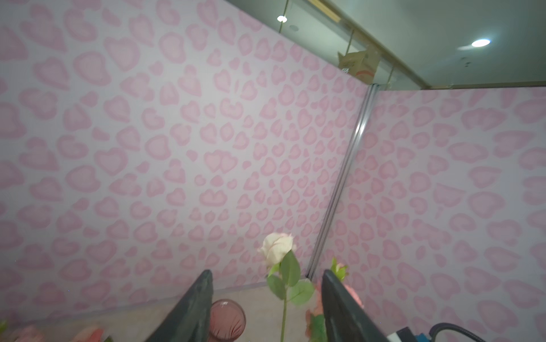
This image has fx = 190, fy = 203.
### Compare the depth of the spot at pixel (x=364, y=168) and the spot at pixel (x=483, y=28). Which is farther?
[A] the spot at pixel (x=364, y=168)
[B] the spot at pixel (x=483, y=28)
B

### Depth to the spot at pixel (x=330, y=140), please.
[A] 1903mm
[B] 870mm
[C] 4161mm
B

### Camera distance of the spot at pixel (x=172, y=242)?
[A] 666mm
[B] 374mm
A

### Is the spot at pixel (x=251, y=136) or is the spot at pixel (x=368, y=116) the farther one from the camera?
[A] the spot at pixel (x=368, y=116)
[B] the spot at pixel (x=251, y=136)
A

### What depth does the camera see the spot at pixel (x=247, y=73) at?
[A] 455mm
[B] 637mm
B

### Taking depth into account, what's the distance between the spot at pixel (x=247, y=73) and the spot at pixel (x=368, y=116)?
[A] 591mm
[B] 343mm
A

